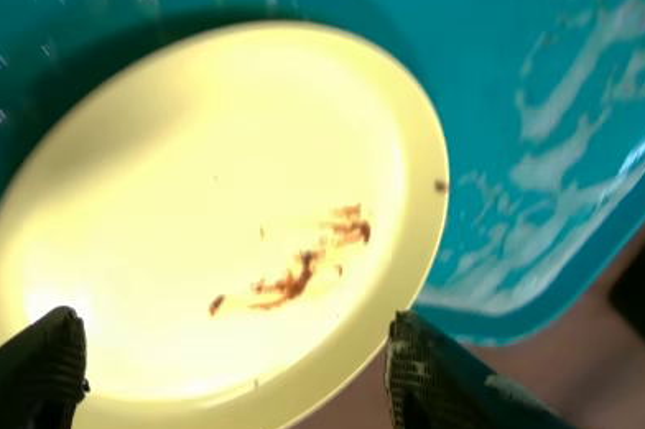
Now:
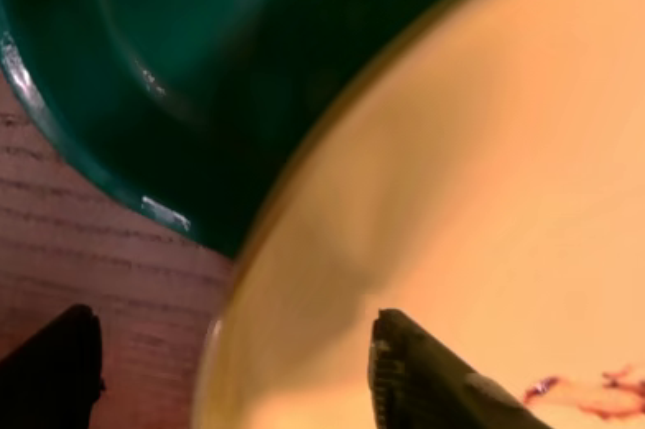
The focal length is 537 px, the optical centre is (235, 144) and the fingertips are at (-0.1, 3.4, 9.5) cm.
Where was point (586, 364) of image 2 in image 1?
[235, 282]
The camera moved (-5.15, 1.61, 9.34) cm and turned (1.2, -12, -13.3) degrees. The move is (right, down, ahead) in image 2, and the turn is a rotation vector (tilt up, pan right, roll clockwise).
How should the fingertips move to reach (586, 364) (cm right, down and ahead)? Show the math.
Same point in image 1: (235, 282)
Lens distortion: small
Corrected for the turn = (235, 282) rotated by (-1.2, 12, 13.3) degrees = (314, 306)
Disparity in x = 314 − 586 = -272 px
Pixels from centre = 314 − 235 = 79 px
Depth = (focal length × move right − pixels from centre × move ahead) / disparity = (537 × (-5.15) − 79 × 9.34) / (-272) = (-2765.55 − 737.86) / (-272) = -3503.41 / (-272) = 12.9 cm
Right of the camera ≈ 8.6 cm
Down from the camera ≈ 5.4 cm
From the fingertips = (right, down, depth) − fingertips = (8.6, 5.4, 12.9) − (-0.1, 3.4, 9.5) = (8.7, 2.0, 3.4) cm
Is that point where the fingertips would close? no
